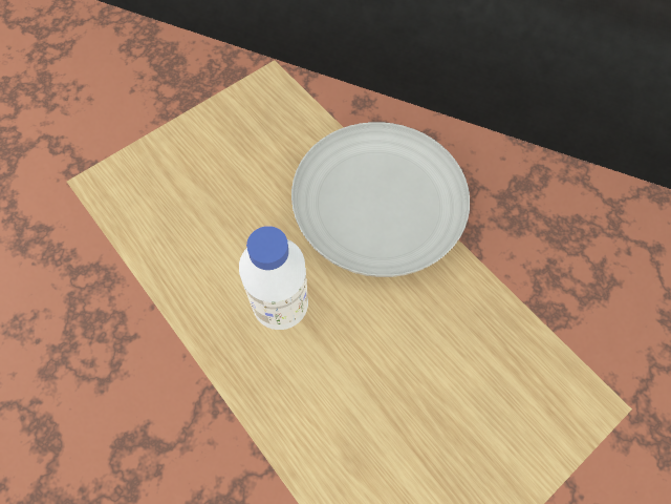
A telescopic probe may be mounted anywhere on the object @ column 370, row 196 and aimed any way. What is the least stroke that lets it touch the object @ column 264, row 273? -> 1.2 inches
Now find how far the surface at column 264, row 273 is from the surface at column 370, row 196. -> 7.5 inches
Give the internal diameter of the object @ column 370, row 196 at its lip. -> 6.9 inches
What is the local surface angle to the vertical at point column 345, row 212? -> 90°
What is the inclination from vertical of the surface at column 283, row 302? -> 0°
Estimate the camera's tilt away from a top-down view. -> 25°
